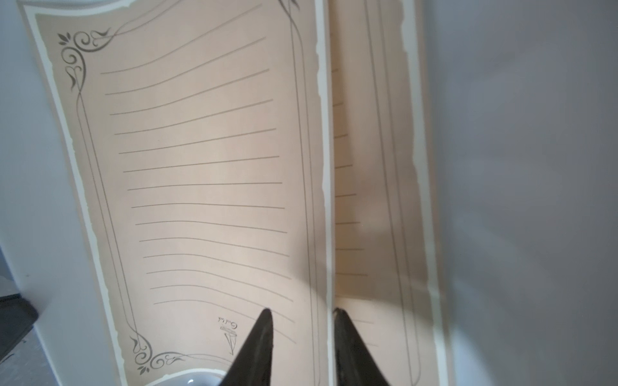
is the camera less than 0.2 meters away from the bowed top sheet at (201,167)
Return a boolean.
true
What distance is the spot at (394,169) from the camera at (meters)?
~0.083 meters
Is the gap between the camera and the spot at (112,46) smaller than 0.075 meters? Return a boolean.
false
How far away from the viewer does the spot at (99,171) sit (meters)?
~0.143 meters
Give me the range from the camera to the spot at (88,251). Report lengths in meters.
~0.149 meters
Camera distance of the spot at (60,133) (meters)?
~0.136 meters
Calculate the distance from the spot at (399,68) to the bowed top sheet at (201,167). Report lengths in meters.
~0.107 meters
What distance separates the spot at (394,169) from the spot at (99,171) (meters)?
~0.179 meters
